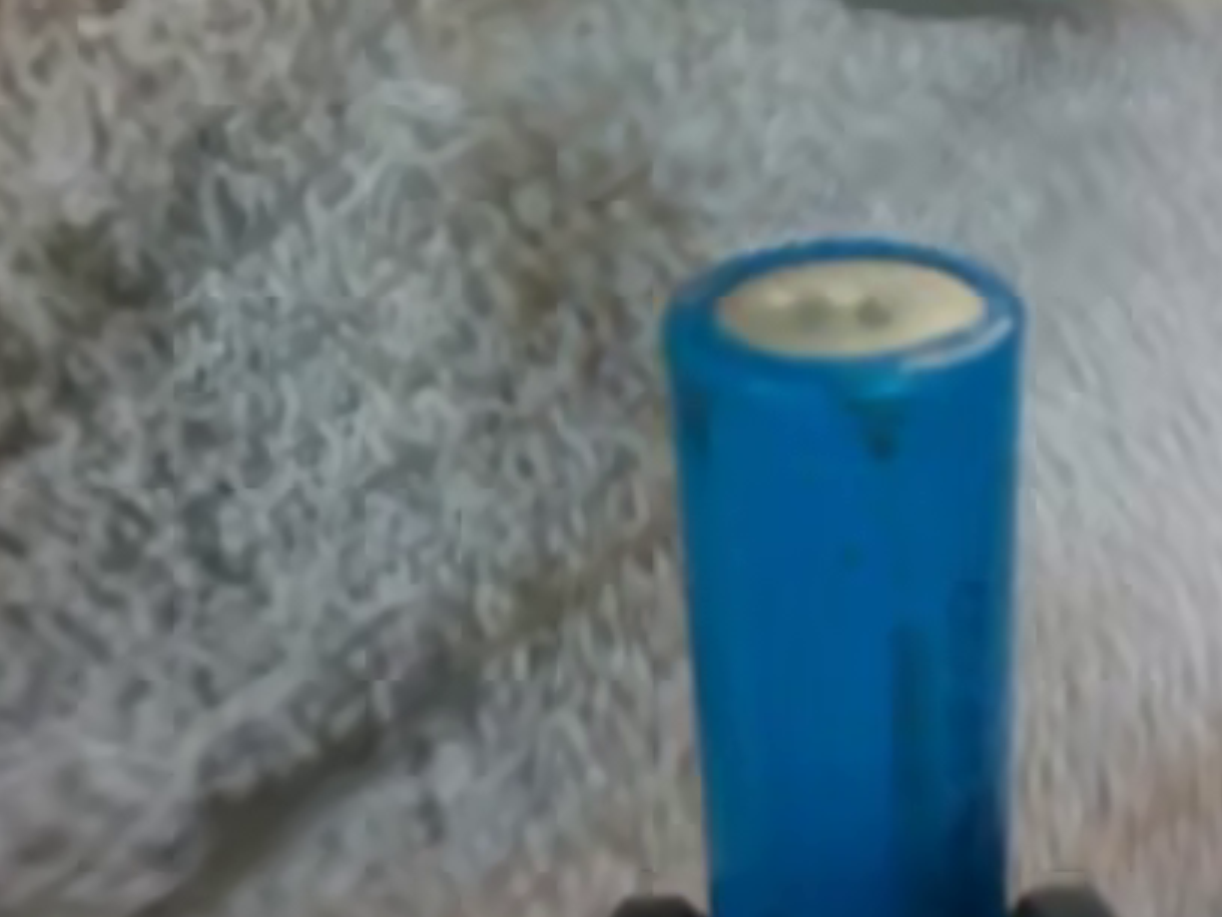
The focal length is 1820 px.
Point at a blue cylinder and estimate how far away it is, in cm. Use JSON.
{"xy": [846, 373], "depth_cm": 7.1}
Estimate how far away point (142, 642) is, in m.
0.143
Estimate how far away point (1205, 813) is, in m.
0.165
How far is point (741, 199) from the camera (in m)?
0.145
